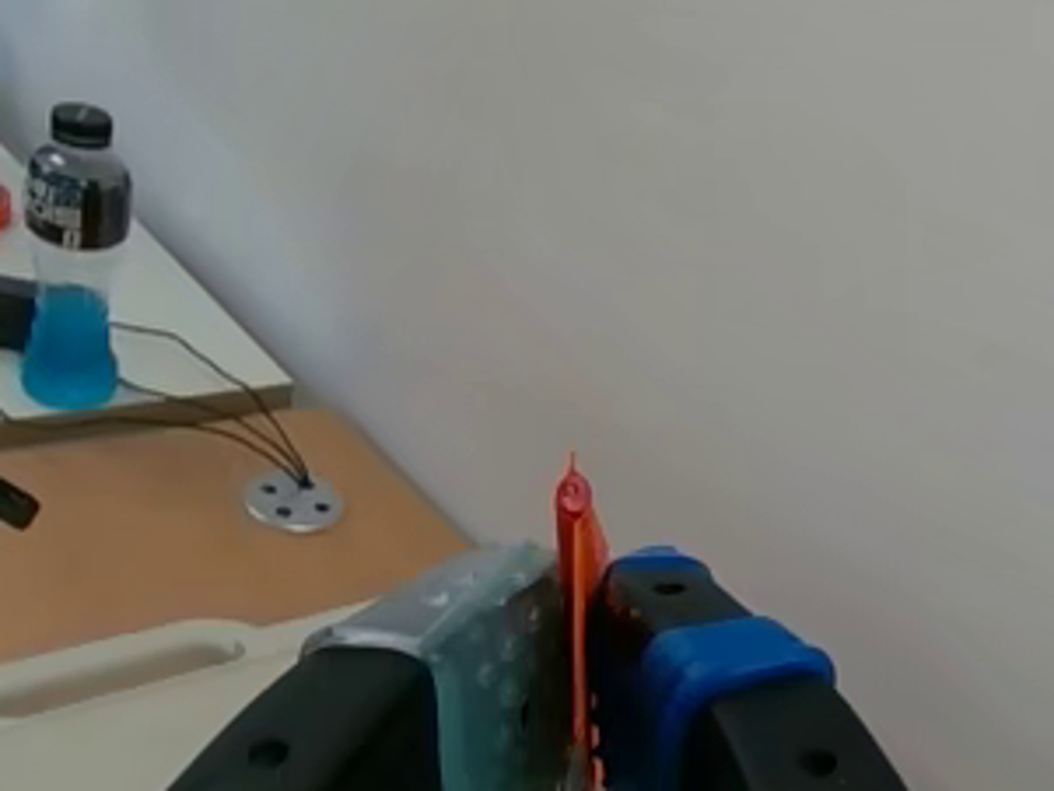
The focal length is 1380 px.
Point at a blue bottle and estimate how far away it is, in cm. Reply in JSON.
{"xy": [78, 183], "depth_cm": 93.7}
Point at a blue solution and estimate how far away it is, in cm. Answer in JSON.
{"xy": [71, 369], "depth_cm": 103.6}
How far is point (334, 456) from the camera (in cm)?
110.8
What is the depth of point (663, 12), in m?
0.81
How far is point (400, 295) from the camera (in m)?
1.06
